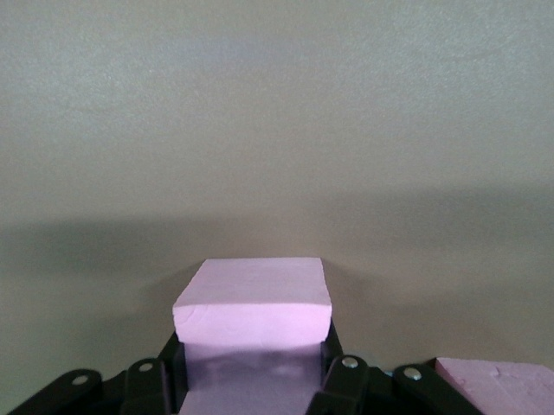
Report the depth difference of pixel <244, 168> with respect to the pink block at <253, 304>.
2.1 in
